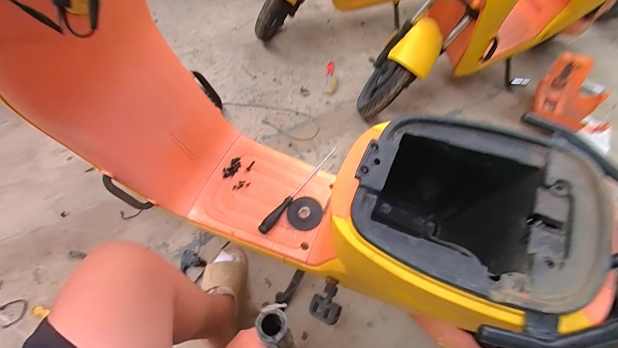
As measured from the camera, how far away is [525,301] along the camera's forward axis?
0.361 meters

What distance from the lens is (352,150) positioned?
54.3 centimetres

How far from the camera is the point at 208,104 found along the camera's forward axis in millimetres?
834

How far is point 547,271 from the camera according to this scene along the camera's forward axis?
15.01 inches

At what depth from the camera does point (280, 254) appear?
763 millimetres

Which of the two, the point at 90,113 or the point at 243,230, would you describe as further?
the point at 243,230

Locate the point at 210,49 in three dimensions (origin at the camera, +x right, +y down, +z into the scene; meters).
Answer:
(-0.516, -0.652, 1.681)

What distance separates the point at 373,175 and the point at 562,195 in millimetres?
253

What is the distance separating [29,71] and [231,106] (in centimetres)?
101.4

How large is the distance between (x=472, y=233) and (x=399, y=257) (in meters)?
0.242

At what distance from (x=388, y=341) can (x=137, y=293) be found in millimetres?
692

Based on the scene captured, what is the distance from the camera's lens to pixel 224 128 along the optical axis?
2.917ft

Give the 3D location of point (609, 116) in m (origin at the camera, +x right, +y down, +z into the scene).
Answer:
(1.422, -0.272, 1.524)

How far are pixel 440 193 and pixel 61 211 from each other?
112.5 cm

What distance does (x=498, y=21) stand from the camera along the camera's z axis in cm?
106.3

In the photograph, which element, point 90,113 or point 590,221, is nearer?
point 590,221

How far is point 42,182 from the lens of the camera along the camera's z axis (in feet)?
3.551

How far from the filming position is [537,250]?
0.395 meters

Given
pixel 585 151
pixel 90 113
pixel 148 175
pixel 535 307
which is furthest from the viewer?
pixel 148 175

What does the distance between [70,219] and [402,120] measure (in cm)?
106.4

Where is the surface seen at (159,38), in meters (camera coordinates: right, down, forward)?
(-0.301, -0.271, 0.646)

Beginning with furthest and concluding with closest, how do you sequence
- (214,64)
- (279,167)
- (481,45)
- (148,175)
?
(214,64), (481,45), (279,167), (148,175)

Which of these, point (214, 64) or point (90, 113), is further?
point (214, 64)
